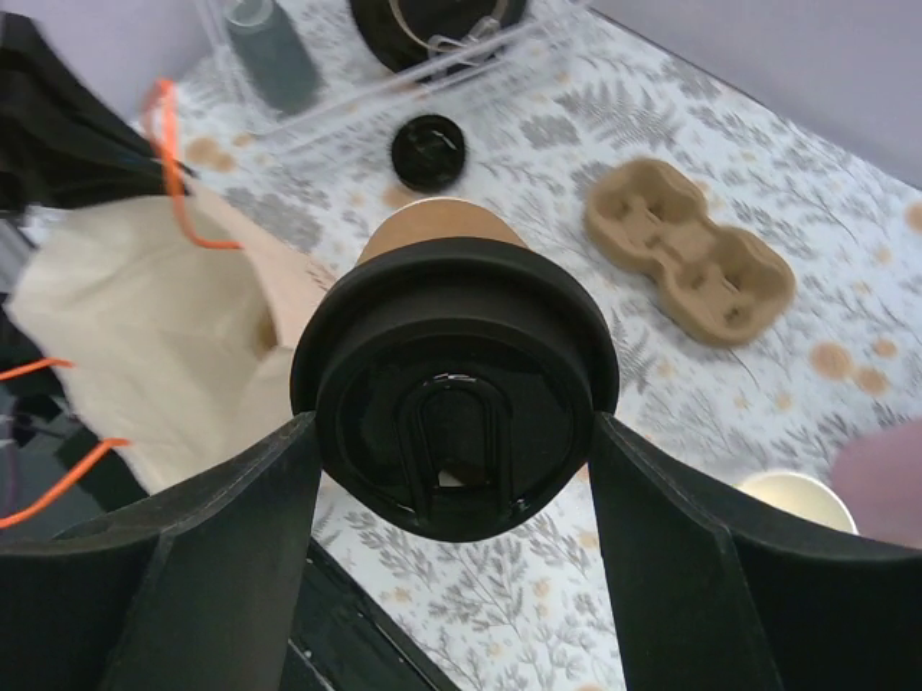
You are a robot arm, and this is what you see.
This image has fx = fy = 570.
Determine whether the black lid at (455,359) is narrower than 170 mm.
yes
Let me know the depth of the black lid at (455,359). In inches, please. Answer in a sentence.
The camera is separated from the black lid at (455,359) by 5.3 in.
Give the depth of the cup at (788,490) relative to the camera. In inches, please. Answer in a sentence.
From the lens, the cup at (788,490) is about 15.5 in away.
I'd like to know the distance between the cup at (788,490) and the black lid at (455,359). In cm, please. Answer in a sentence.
A string stretched from the cup at (788,490) to the black lid at (455,359) would measure 36.1 cm.
